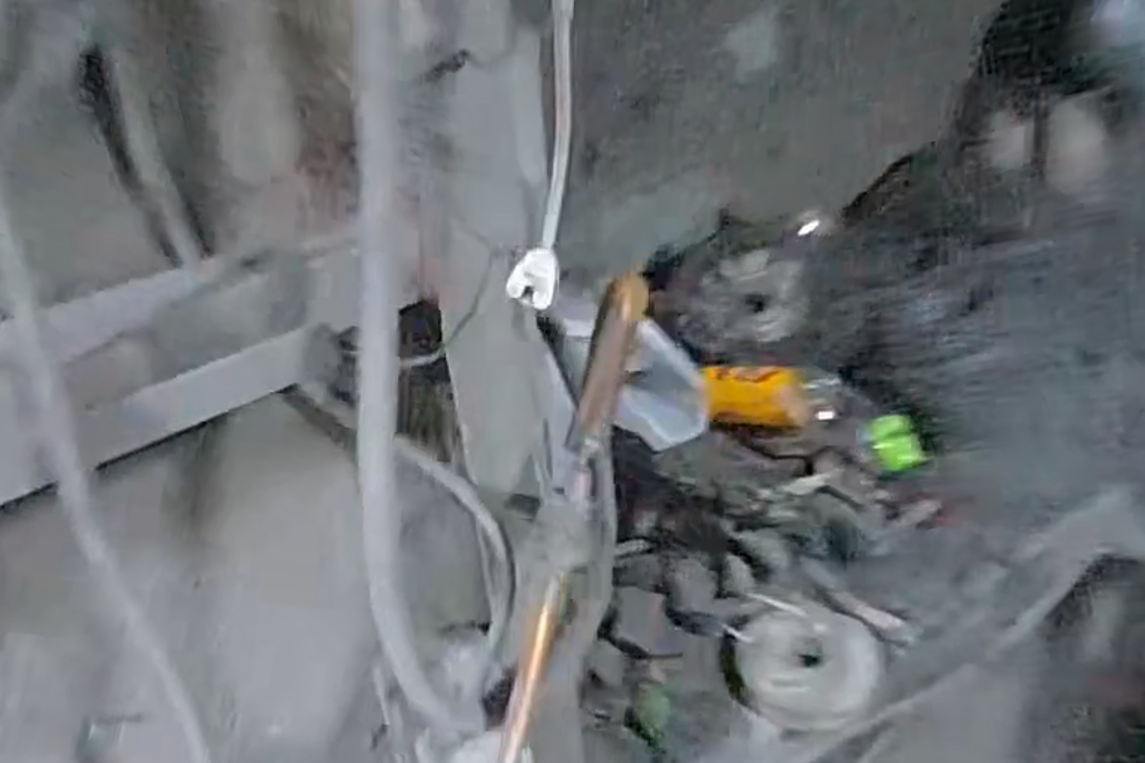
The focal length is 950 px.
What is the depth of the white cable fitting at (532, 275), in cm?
37.7
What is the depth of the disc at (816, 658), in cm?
84.9
